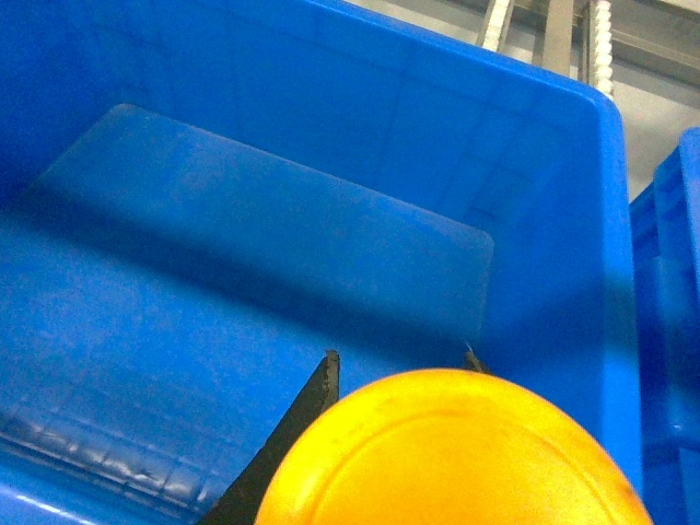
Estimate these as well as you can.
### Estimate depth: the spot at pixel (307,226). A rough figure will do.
390 mm

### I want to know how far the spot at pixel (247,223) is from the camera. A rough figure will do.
383 mm

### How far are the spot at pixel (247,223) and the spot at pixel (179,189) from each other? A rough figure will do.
69 mm

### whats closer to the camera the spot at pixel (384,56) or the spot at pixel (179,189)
the spot at pixel (384,56)

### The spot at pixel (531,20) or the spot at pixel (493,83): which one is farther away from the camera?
the spot at pixel (531,20)

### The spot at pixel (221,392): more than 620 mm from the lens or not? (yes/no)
no

